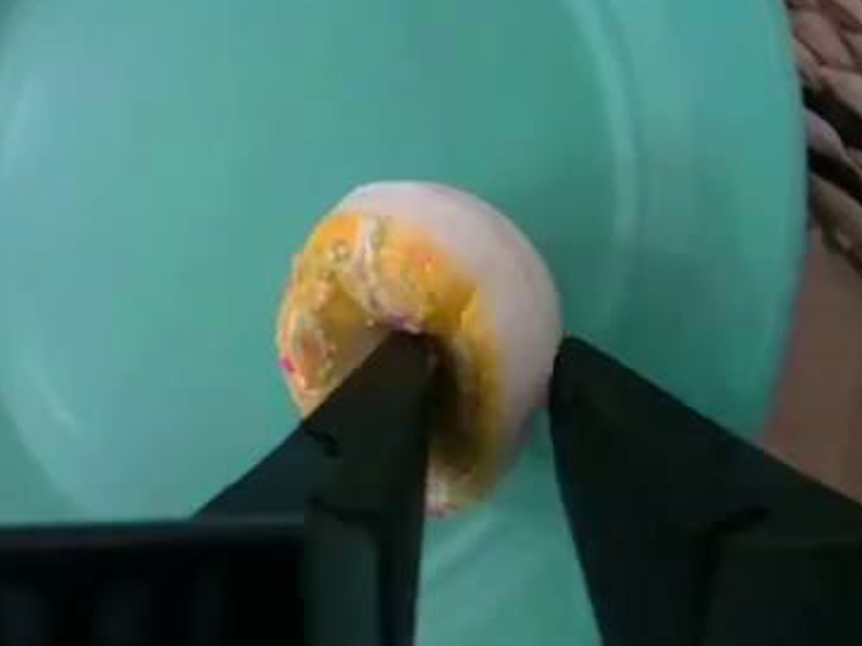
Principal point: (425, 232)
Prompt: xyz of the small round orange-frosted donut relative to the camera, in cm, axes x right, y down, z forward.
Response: (0.7, 0.9, 9.6)

